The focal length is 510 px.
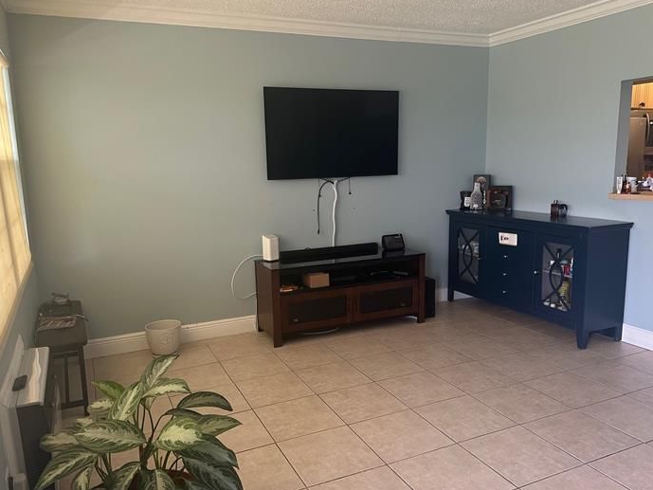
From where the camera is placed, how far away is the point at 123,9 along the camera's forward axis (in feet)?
11.3

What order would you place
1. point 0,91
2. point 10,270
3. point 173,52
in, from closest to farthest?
point 10,270, point 0,91, point 173,52

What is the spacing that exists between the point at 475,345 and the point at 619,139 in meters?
1.79

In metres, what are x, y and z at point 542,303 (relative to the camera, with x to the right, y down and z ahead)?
(1.62, 0.44, 3.88)

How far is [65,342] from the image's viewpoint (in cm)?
271

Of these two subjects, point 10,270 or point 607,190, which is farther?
point 607,190

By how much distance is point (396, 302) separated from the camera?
4180mm

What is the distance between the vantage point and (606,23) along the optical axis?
12.2 feet

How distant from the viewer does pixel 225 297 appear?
13.2 ft

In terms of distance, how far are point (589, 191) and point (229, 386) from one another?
2995 mm

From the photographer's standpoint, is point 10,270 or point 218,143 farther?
point 218,143

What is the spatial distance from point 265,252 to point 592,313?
2389 mm

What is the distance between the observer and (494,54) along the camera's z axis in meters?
4.71

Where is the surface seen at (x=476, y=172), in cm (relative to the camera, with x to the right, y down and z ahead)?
(142, -68, 488)

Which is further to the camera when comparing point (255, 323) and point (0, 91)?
point (255, 323)

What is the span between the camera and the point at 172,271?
151 inches

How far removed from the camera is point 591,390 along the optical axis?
3001 millimetres

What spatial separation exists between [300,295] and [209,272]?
0.74m

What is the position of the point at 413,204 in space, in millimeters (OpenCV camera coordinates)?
(785, -367, 4636)

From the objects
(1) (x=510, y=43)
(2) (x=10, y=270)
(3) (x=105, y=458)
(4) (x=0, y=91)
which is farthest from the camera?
(1) (x=510, y=43)

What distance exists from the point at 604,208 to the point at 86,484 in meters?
3.77

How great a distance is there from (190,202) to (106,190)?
583mm

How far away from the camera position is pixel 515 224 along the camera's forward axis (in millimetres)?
4042
